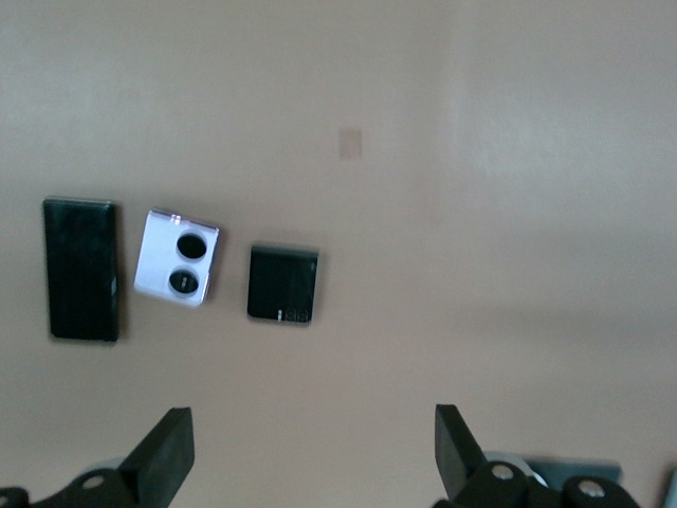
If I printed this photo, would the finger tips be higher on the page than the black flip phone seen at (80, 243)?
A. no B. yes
A
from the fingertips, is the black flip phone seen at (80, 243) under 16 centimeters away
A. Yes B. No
B
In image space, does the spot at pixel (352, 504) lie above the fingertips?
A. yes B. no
B
